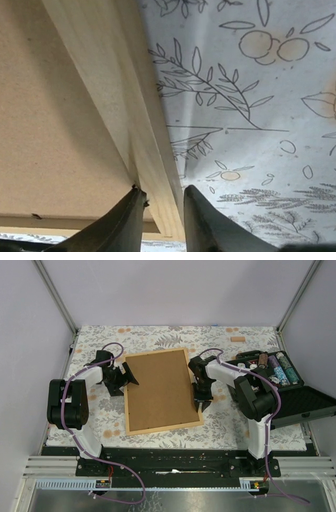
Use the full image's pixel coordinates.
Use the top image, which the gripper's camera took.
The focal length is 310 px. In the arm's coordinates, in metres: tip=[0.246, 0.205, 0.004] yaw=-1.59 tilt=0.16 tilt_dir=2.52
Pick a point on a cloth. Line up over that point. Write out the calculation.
Cloth: at (323, 121)
Going straight down, the gripper lands at: (162, 191)
Gap right in the picture ≈ 0.057 m
Gap up in the picture ≈ 0.048 m
Picture right, in the arm's axes = (cos(yaw), sin(yaw)) = (cos(-1.59), sin(-1.59)) = (-0.019, -1.000)
Picture up, in the arm's axes = (-sin(yaw), cos(yaw)) = (1.000, -0.019)
Move = gap right × picture right + gap up × picture up = 0.057 × (-0.019, -1.000) + 0.048 × (1.000, -0.019) = (0.047, -0.058) m
Goal = tip + move = (0.246, 0.205) + (0.047, -0.058) = (0.293, 0.147) m
Distance to move = √(0.047² + (-0.058)²) = 0.075 m
Lined up before moving (within 0.02 m)? 0.075 ≥ 0.02, so no
